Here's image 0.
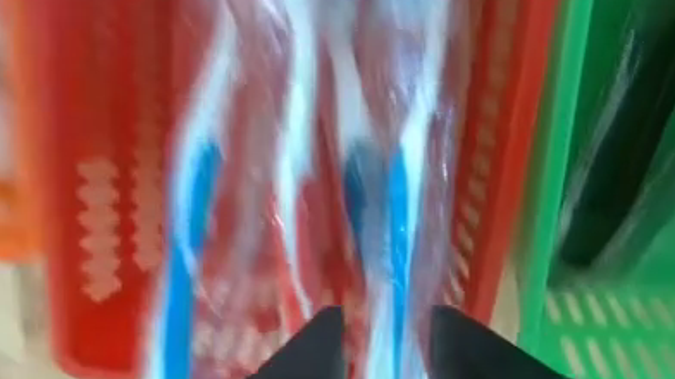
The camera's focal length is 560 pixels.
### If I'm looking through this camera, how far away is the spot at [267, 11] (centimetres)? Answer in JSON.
{"result_cm": 13.6}

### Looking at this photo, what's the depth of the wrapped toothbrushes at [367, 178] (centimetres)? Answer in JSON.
{"result_cm": 14.0}

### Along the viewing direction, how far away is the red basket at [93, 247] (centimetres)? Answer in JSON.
{"result_cm": 15.1}

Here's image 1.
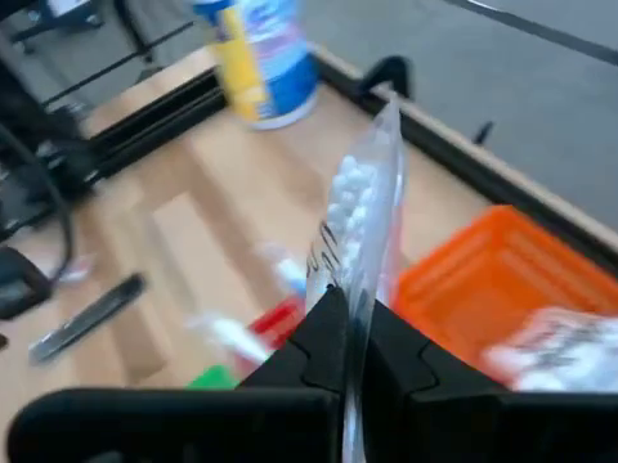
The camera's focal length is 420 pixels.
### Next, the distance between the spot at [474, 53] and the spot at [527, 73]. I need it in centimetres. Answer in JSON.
{"result_cm": 25.5}

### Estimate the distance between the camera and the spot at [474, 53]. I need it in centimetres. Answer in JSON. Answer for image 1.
{"result_cm": 174.5}

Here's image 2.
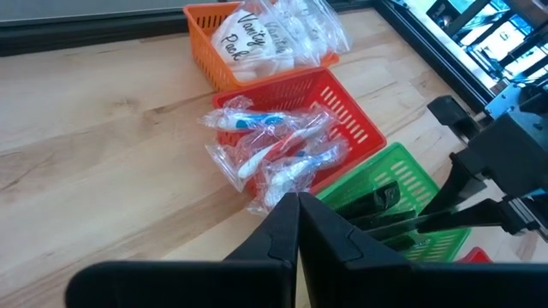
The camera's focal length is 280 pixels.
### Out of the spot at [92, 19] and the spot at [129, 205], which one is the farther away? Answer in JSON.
{"result": "spot at [92, 19]"}

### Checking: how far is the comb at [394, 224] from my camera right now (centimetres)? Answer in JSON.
{"result_cm": 27.2}

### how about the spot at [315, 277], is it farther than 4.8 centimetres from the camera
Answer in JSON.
{"result": true}

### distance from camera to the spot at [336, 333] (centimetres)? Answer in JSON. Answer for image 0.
{"result_cm": 8.9}

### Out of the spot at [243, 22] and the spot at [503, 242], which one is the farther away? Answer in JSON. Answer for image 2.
{"result": "spot at [503, 242]"}

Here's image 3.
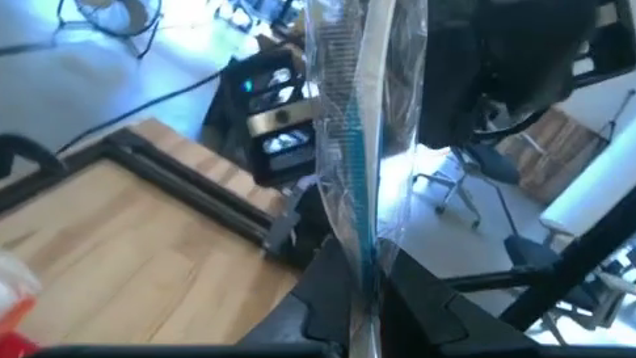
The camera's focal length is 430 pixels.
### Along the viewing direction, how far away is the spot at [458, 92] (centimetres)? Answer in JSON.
{"result_cm": 19.6}

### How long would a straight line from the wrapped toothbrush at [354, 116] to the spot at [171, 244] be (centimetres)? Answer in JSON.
{"result_cm": 60.4}

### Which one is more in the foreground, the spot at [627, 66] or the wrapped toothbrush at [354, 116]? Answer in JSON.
{"result": "wrapped toothbrush at [354, 116]"}

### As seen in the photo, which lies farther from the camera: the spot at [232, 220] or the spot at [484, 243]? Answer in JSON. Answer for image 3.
{"result": "spot at [484, 243]"}

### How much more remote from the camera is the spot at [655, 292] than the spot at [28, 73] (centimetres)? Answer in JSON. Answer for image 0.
{"result_cm": 4.6}

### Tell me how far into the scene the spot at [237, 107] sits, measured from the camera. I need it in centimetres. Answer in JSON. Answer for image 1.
{"result_cm": 50.2}

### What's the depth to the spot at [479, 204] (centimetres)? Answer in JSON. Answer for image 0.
{"result_cm": 13.4}

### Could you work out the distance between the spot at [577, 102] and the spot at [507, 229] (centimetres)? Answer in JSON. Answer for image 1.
{"result_cm": 144.6}

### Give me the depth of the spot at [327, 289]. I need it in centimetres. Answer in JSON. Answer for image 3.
{"result_cm": 7.5}

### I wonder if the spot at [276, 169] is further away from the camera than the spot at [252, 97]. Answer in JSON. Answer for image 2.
{"result": false}

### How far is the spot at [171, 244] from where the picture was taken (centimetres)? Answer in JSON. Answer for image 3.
{"result_cm": 64.0}

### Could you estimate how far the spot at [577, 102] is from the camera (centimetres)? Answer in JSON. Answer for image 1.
{"result_cm": 144.4}

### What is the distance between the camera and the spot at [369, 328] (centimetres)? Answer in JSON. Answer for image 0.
{"result_cm": 13.1}

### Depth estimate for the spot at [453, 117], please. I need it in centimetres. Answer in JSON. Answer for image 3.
{"result_cm": 20.5}

